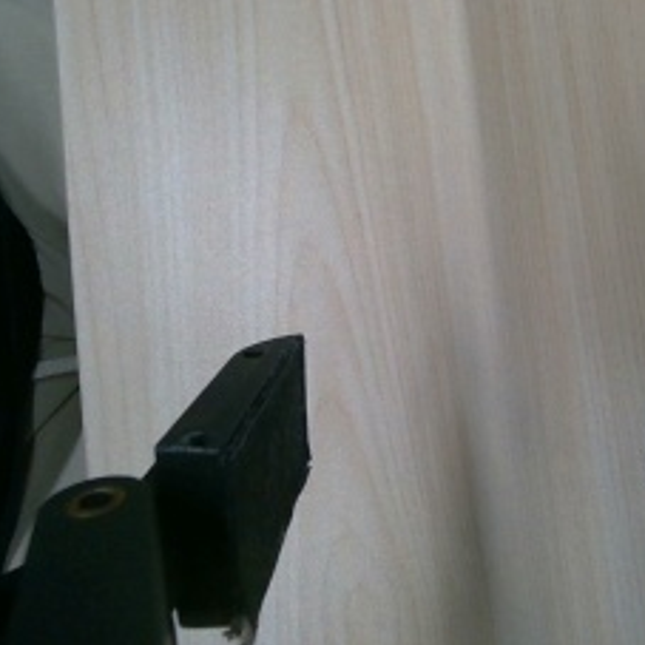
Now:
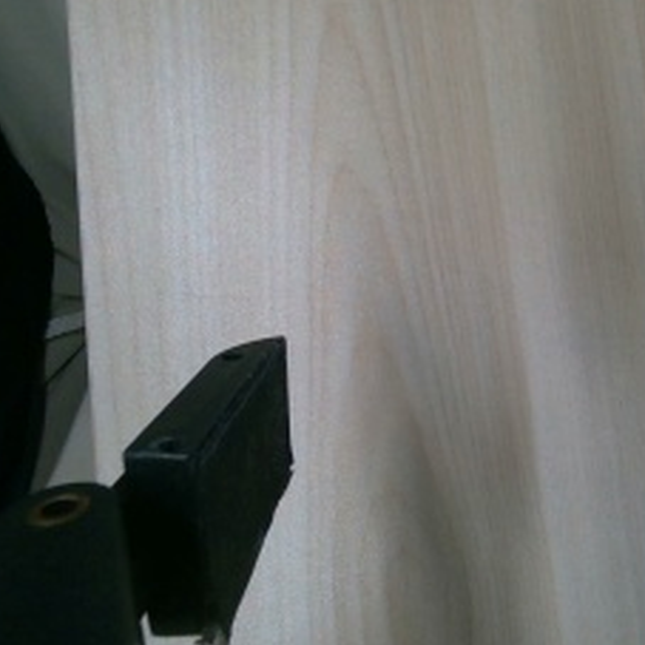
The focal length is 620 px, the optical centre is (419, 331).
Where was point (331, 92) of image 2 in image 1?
[293, 175]
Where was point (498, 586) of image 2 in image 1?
[445, 621]
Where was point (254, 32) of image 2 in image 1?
[224, 121]
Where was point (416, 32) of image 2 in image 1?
[370, 120]
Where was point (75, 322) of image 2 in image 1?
[63, 364]
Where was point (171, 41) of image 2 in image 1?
[149, 129]
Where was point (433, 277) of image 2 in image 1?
[386, 343]
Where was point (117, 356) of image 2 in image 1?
[103, 418]
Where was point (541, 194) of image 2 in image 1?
[483, 267]
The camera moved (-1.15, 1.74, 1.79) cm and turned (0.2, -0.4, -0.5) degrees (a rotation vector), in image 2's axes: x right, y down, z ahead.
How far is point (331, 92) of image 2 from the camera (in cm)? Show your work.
Same point in image 1: (293, 175)
Lens distortion: small
Without the rotation = (293, 175) rotated by (-0.2, 0.4, 0.5) degrees = (299, 176)
Disparity in y = 176 − 92 = 84 px
Pixels from centre = 176 − 331 = -155 px
Depth = (focal length × move down − pixels from centre × move ahead) / disparity = (620 × 1.74 − (-155) × 1.79) / 84 = (1078.8 − (-277.45)) / 84 = 1356.25 / 84 = 16.1 cm
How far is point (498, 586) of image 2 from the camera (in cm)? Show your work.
Same point in image 1: (445, 621)
Lens distortion: small
Without the rotation = (445, 621) rotated by (-0.2, 0.4, 0.5) degrees = (447, 624)
Disparity in x = 447 − 498 = -51 px
Pixels from centre = 447 − 419 = 28 px
Depth = (focal length × move right − pixels from centre × move ahead) / disparity = (620 × (-1.15) − 28 × 1.79) / (-51) = (-713 − 50.12) / (-51) = -763.12 / (-51) = 15.0 cm
